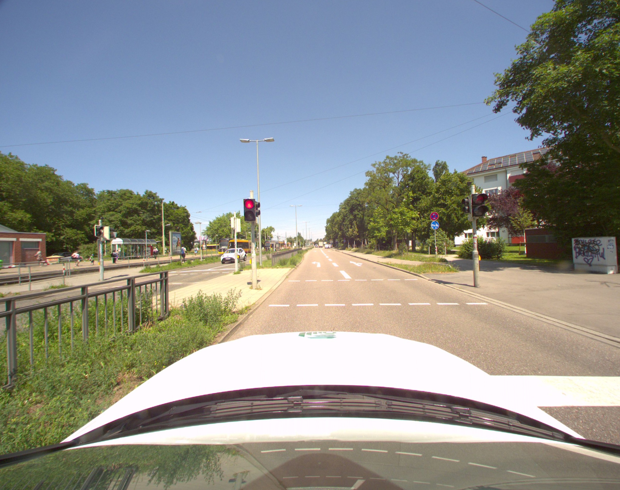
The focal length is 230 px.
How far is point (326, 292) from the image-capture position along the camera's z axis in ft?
24.6

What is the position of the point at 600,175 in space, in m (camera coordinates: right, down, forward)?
(12.41, -2.93, 10.04)

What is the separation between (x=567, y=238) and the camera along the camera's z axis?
437 inches

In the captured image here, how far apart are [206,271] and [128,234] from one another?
48034 millimetres

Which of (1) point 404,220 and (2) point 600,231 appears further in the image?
(1) point 404,220

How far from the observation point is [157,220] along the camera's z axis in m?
54.8

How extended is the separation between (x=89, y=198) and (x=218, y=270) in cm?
7577

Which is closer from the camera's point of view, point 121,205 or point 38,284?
point 38,284

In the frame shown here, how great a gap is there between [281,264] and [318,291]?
829cm

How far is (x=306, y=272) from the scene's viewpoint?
12829mm

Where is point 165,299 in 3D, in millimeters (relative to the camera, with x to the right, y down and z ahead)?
(-2893, 1078, 4511)

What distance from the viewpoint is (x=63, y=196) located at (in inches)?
2298

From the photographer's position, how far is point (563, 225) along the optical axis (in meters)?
11.3

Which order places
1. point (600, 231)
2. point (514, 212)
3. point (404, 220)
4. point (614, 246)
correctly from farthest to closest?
point (514, 212)
point (404, 220)
point (600, 231)
point (614, 246)

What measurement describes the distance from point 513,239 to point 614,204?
38.5 meters

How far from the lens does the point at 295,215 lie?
138 feet

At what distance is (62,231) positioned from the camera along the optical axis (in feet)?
196

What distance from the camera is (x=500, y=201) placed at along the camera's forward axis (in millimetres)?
29786

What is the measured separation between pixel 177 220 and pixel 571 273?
7365 centimetres

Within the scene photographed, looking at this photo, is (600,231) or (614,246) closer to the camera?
(614,246)

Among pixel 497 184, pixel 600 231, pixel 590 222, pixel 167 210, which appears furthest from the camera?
pixel 167 210

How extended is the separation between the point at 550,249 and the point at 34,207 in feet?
262

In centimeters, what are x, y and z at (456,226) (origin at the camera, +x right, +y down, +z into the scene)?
(1712, -201, 2787)
